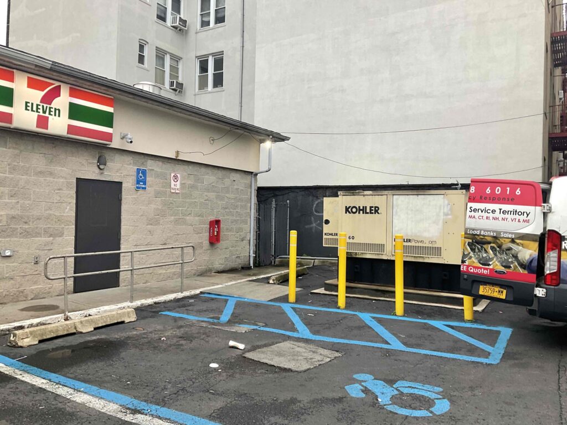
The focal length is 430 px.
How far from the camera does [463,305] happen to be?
320 inches

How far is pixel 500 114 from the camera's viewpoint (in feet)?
53.5

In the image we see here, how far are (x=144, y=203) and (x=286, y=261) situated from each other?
5844mm

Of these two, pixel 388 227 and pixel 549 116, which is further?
pixel 549 116

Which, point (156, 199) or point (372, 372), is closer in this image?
point (372, 372)

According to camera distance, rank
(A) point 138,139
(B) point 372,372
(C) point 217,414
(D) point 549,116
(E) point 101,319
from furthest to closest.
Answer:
(D) point 549,116
(A) point 138,139
(E) point 101,319
(B) point 372,372
(C) point 217,414

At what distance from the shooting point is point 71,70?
777cm

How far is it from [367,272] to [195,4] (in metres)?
19.6

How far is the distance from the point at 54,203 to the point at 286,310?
187 inches

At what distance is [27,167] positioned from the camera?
25.2 feet

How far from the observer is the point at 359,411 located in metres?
3.84

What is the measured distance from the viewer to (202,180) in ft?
37.8

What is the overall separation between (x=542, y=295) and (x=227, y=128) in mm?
8841

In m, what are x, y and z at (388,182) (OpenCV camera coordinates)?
(4.54, -1.30, 18.66)

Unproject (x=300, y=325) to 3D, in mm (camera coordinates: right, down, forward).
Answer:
(275, 1786, 6844)

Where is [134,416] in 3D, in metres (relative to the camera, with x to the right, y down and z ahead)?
(-1.25, 1.72, 3.66)

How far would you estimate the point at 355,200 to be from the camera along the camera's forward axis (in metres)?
9.12

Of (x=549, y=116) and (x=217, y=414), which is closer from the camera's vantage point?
(x=217, y=414)

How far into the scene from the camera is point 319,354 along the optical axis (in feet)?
17.8

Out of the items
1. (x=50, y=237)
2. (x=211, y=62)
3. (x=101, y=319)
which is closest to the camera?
(x=101, y=319)

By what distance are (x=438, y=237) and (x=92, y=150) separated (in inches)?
278

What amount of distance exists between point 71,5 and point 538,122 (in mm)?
20492

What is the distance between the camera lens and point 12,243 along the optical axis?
295 inches
